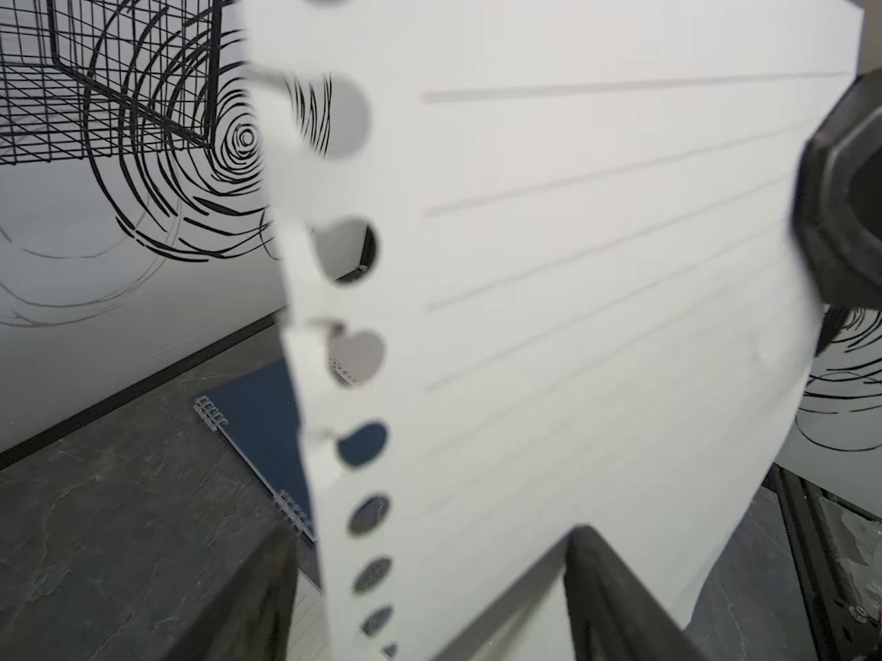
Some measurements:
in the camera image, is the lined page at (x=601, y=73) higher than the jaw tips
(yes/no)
yes
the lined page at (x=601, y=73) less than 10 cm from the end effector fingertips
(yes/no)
yes
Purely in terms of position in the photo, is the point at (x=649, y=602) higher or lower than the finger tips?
lower
